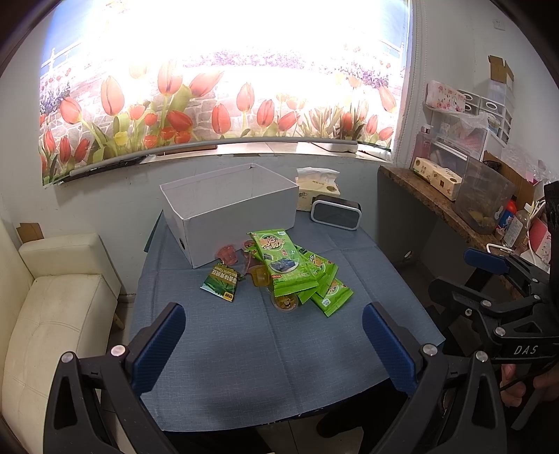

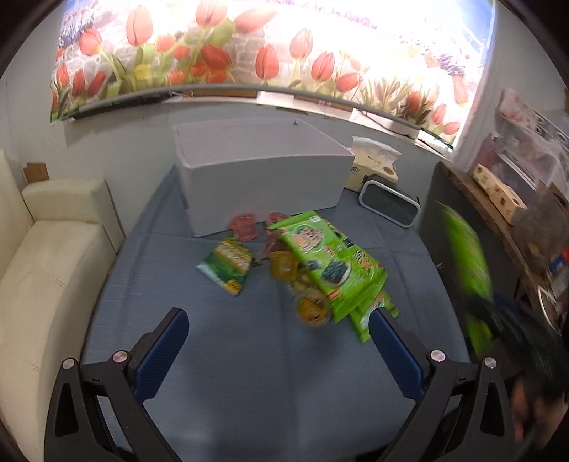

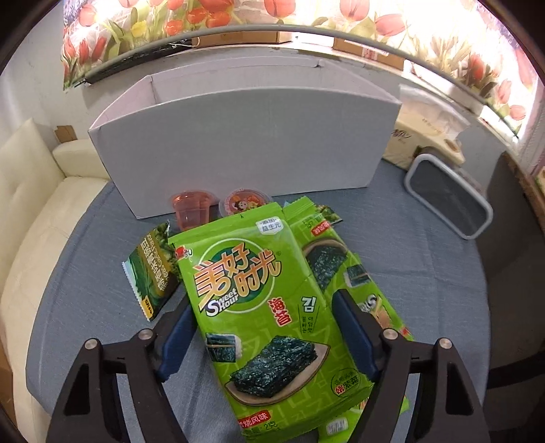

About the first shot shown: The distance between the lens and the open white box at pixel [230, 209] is 16 in.
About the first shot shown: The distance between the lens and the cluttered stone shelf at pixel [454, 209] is 21 in.
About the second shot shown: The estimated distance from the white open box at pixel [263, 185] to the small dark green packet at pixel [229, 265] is 5 in.
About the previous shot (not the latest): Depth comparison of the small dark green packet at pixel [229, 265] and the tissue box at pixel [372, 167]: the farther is the tissue box.
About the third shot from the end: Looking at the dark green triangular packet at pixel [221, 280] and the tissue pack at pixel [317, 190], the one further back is the tissue pack.
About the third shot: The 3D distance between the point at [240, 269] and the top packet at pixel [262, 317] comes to 1 in.
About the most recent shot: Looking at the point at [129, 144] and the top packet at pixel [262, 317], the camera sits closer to the top packet at pixel [262, 317].
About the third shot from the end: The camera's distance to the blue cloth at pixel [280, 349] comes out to 12 in.
